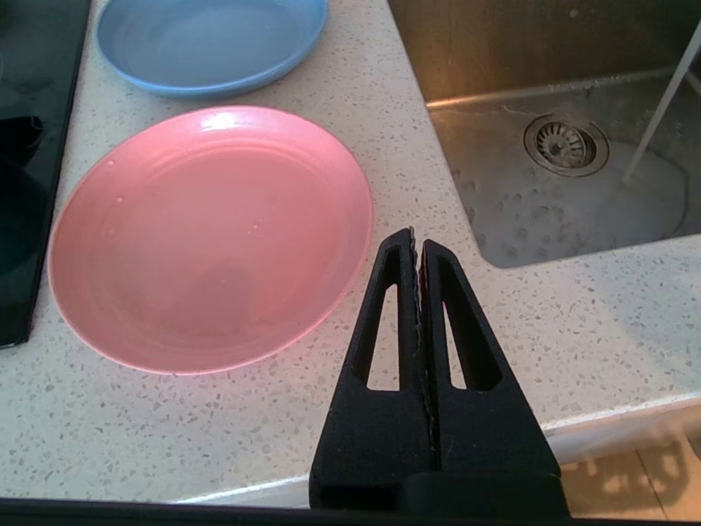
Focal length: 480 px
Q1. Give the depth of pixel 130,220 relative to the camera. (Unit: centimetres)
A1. It's about 32.7 cm away.

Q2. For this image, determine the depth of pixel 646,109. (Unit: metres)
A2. I'd estimate 0.696 m.

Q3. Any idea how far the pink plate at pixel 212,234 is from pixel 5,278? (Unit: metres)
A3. That's roughly 0.134 m.

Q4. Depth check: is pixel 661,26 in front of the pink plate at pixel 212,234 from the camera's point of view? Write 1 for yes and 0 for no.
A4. 0

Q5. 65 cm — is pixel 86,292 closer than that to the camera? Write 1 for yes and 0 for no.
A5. 1

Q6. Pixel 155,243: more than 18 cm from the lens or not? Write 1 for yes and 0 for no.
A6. 1

